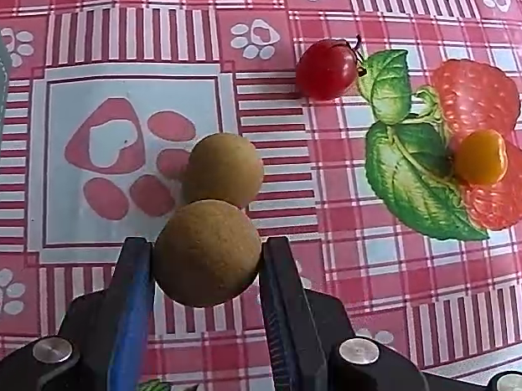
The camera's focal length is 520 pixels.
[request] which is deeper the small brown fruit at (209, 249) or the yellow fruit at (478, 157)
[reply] yellow fruit
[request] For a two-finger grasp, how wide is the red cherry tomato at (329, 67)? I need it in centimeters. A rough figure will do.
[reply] 2
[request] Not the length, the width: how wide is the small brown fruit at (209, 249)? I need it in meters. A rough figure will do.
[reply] 0.02
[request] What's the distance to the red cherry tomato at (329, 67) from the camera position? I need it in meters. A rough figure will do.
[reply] 0.18
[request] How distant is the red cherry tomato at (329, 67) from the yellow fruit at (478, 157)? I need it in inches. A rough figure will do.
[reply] 3
